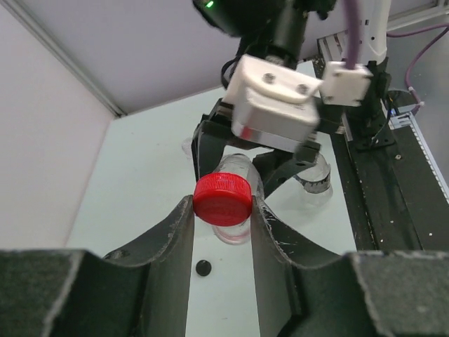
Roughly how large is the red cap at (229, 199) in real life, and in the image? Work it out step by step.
True size: about 3.0 cm
Edge pixels: (193, 199), (252, 199)
Size in pixels = 252 - 193 = 59 px
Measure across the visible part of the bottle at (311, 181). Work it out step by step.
True size: about 5.1 cm
Edge pixels: (300, 183), (330, 178)
Size in pixels = sqrt((330 - 300)^2 + (183 - 178)^2) = 30 px
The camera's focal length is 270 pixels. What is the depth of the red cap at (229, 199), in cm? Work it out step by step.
Distance = focal length * true size / size in pixels = 270 * 3.0 / 59 = 13.7 cm
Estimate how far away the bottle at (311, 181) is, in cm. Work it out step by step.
Distance = focal length * true size / size in pixels = 270 * 5.1 / 30 = 45.9 cm
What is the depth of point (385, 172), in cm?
50.8
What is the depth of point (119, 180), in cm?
79.0
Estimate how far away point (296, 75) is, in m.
0.159
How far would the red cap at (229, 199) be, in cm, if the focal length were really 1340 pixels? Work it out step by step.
Distance = focal length * true size / size in pixels = 1340 * 3.0 / 59 = 68.1 cm
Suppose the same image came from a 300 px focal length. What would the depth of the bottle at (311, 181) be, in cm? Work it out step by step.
Distance = focal length * true size / size in pixels = 300 * 5.1 / 30 = 51.0 cm
